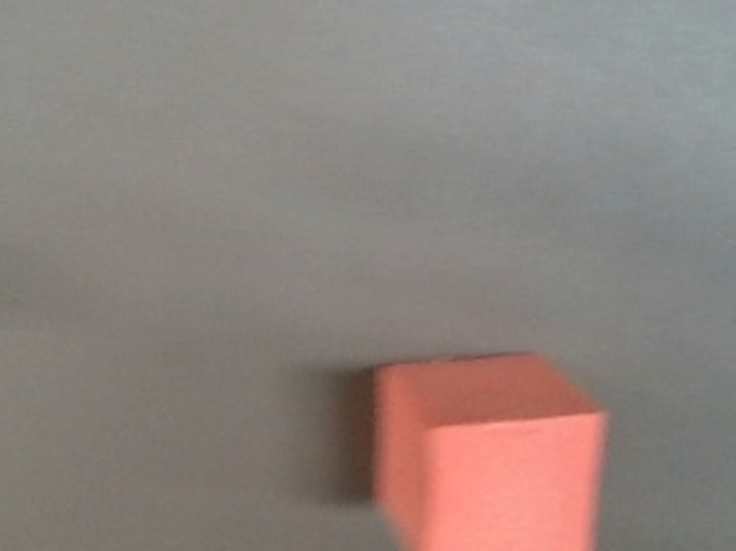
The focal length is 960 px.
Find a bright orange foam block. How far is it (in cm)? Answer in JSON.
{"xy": [491, 441], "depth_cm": 31.6}
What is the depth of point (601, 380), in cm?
37.8
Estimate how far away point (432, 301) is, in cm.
36.0
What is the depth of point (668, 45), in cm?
34.3
